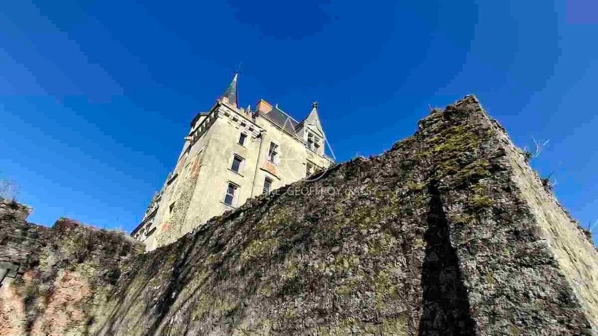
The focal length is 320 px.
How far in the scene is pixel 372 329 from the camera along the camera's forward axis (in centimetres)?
289

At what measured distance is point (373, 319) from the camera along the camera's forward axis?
293cm

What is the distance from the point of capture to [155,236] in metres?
20.0

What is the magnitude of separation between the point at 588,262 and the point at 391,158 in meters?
2.30

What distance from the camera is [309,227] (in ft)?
14.0

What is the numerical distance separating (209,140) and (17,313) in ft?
47.8

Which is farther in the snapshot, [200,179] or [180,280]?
[200,179]

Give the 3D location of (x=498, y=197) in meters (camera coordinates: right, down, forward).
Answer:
(1.63, 0.24, 2.57)

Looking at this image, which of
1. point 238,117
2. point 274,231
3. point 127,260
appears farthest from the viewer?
point 238,117

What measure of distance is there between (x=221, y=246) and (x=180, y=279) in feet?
4.15

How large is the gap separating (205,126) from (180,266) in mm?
17813

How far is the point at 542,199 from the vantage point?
3318mm

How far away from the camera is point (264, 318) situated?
3.98 metres

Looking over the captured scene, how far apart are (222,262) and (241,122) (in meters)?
18.6

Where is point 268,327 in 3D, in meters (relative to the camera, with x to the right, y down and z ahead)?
(-0.37, 1.95, 3.85)

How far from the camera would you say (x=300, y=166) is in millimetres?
24812

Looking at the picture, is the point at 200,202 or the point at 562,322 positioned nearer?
the point at 562,322

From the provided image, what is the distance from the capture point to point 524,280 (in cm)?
211

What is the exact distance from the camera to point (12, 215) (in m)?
8.12

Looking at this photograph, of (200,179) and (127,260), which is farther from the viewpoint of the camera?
(200,179)

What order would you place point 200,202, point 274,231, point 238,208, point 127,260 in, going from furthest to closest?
1. point 200,202
2. point 127,260
3. point 238,208
4. point 274,231

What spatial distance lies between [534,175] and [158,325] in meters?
6.39

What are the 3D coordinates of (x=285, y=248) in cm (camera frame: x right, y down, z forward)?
(-18, 112, 438)
